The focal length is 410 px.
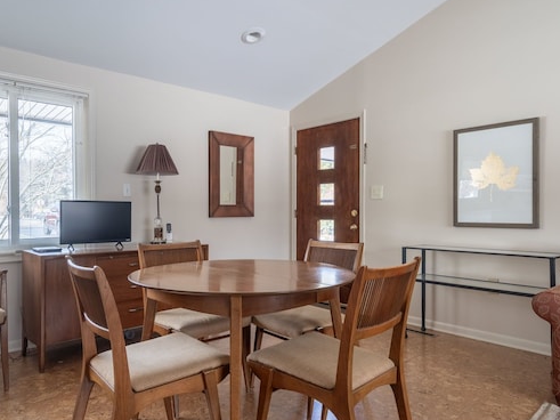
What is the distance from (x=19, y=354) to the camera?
279 cm

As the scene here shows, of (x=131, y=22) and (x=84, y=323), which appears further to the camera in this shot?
(x=131, y=22)

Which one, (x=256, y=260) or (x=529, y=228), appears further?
(x=529, y=228)

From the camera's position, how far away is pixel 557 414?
2.13 metres

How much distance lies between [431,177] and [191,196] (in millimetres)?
2191

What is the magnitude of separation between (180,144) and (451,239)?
2.54 metres

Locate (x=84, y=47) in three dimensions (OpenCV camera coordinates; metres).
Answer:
(-1.46, -1.21, 2.97)

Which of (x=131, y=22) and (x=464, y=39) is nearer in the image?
(x=131, y=22)

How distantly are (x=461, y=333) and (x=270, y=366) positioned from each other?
247 cm

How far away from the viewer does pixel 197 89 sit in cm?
389

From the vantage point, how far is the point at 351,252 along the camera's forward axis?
2517 millimetres

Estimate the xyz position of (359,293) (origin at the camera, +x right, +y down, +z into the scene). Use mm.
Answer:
(262, 278, 1357)

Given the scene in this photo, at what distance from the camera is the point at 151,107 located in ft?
11.7

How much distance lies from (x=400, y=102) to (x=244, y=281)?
2.74 metres

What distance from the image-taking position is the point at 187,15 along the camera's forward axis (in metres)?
2.90

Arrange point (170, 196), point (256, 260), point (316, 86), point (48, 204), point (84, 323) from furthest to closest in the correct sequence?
point (316, 86) → point (170, 196) → point (48, 204) → point (256, 260) → point (84, 323)

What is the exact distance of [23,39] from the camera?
2.76 metres

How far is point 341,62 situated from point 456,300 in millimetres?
2426

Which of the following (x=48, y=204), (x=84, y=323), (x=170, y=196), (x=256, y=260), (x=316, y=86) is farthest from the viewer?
(x=316, y=86)

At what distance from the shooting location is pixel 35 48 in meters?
2.87

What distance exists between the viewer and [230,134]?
4186mm

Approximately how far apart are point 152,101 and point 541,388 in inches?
139

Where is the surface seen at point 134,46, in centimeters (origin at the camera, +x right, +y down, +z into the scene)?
(-113, -127, 309)
